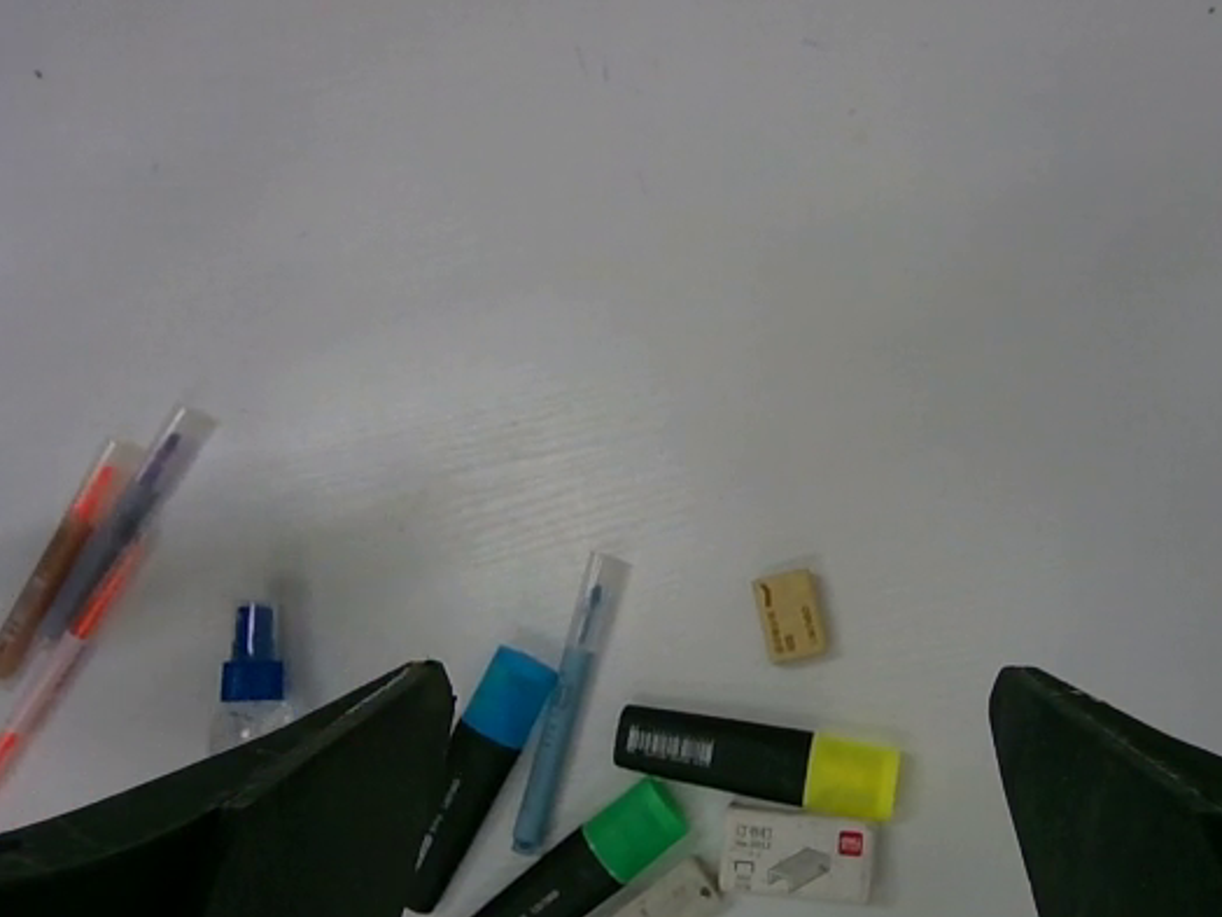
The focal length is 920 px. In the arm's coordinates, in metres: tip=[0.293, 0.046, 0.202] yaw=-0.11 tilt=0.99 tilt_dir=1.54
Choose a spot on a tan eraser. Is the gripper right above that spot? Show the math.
Tan eraser: pixel (787, 600)
Where the gripper would land: (788, 682)
Error right in the image ≈ 0.001 m
Error up in the image ≈ 0.030 m
Image right, in the arm's axes = (cos(yaw), sin(yaw)) = (cos(-0.11), sin(-0.11)) = (0.994, -0.110)
Image up, in the arm's axes = (-sin(yaw), cos(yaw)) = (0.110, 0.994)
Move = error right × image right + error up × image up = 0.001 × (0.994, -0.110) + 0.030 × (0.110, 0.994) = (0.004, 0.030) m
Target = tip + move = (0.293, 0.046) + (0.004, 0.030) = (0.297, 0.076) m
Length of the move = √(0.004² + 0.030²) = 0.030 m
Lined up (within 0.02 m)? 0.030 ≥ 0.02, so no
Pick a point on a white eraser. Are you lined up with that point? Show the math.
White eraser: pixel (777, 852)
Where the gripper would land: (788, 682)
Error right in the image ≈ -0.003 m
Error up in the image ≈ -0.060 m
Image right, in the arm's axes = (cos(yaw), sin(yaw)) = (cos(-0.11), sin(-0.11)) = (0.994, -0.110)
Image up, in the arm's axes = (-sin(yaw), cos(yaw)) = (0.110, 0.994)
Move = error right × image right + error up × image up = -0.003 × (0.994, -0.110) + (-0.060) × (0.110, 0.994) = (-0.010, -0.059) m
Target = tip + move = (0.293, 0.046) + (-0.010, -0.059) = (0.283, -0.013) m
Length of the move = √((-0.010)² + (-0.059)²) = 0.060 m
Lined up (within 0.02 m)? 0.060 ≥ 0.02, so no
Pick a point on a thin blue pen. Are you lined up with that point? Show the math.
Thin blue pen: pixel (607, 572)
Where the gripper would land: (788, 682)
Error right in the image ≈ -0.069 m
Error up in the image ≈ 0.044 m
Image right, in the arm's axes = (cos(yaw), sin(yaw)) = (cos(-0.11), sin(-0.11)) = (0.994, -0.110)
Image up, in the arm's axes = (-sin(yaw), cos(yaw)) = (0.110, 0.994)
Move = error right × image right + error up × image up = -0.069 × (0.994, -0.110) + 0.044 × (0.110, 0.994) = (-0.064, 0.051) m
Target = tip + move = (0.293, 0.046) + (-0.064, 0.051) = (0.229, 0.097) m
Length of the move = √((-0.064)² + 0.051²) = 0.082 m
Lined up (within 0.02 m)? 0.082 ≥ 0.02, so no
